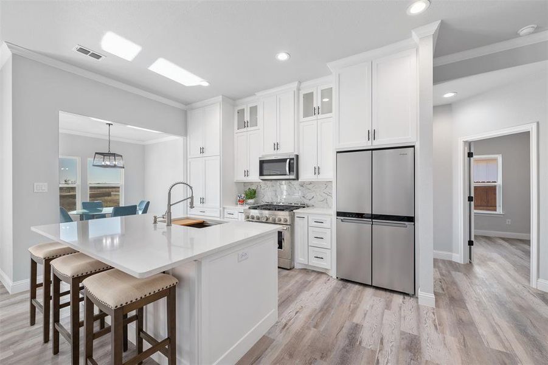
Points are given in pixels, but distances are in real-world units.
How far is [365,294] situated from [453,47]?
305 centimetres

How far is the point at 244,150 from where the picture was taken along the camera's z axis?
4.51 m

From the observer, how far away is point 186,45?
108 inches

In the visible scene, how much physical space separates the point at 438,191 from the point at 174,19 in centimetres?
447

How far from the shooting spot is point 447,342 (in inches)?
76.4

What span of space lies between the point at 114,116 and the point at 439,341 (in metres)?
4.80

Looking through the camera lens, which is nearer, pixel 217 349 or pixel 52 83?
pixel 217 349

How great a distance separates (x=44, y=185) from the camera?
297 centimetres

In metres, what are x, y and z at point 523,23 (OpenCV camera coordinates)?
(2.46, -1.56, 2.37)

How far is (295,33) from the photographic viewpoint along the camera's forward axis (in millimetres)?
2535

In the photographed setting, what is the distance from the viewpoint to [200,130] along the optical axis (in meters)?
4.73

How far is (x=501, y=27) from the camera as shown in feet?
7.95

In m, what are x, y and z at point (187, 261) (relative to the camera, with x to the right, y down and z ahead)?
(-0.46, 0.42, 1.29)

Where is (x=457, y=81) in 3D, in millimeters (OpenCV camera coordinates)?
(2346, -1286, 3074)

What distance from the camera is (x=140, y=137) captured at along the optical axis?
6.81 m

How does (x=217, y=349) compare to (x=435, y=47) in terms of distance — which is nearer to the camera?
(x=217, y=349)

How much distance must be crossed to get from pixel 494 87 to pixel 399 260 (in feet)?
9.04

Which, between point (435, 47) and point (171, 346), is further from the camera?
point (435, 47)

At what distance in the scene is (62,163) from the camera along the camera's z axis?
5859 millimetres

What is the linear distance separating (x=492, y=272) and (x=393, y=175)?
228 cm

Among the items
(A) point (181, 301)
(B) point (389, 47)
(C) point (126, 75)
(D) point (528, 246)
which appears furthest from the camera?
(D) point (528, 246)

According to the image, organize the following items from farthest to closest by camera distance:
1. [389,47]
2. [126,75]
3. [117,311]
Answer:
[126,75]
[389,47]
[117,311]

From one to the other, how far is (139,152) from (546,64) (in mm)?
8667
